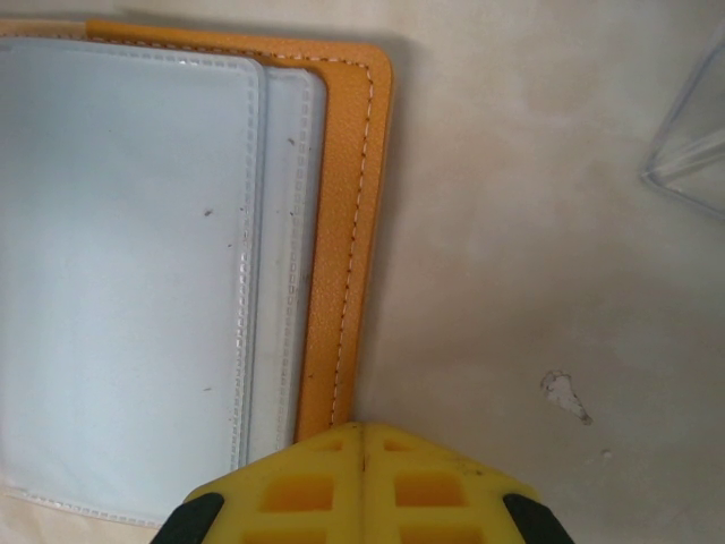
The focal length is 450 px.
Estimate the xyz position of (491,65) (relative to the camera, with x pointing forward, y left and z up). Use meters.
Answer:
(0.077, -0.022, 0.037)

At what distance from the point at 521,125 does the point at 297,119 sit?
0.127 ft

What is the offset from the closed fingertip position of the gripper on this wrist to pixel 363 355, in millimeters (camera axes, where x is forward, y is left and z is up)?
(-4, 1, 20)

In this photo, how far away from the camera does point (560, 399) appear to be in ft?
0.276

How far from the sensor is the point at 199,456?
89mm

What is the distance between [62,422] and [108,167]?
0.055 m

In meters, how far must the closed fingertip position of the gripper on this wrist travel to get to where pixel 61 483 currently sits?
0.067

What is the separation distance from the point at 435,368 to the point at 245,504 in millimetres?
42

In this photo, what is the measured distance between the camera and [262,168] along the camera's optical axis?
0.249 feet

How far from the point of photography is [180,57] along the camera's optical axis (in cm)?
7.5

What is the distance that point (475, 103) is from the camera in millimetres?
78

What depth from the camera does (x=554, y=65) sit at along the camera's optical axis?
0.245 feet

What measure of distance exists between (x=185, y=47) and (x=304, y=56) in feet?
0.073

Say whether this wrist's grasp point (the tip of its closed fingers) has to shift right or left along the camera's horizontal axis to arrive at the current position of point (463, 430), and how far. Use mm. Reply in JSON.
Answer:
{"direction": "right", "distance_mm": 20}

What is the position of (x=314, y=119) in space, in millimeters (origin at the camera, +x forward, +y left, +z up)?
(75, 8, 26)

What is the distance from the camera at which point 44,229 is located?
3.30 inches

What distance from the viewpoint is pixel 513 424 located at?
0.284 ft

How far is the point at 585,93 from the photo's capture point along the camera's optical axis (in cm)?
7.5

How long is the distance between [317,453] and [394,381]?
0.021 m

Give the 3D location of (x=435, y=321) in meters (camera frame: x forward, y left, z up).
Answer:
(0.086, -0.014, -0.009)

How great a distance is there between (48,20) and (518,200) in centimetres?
9.9
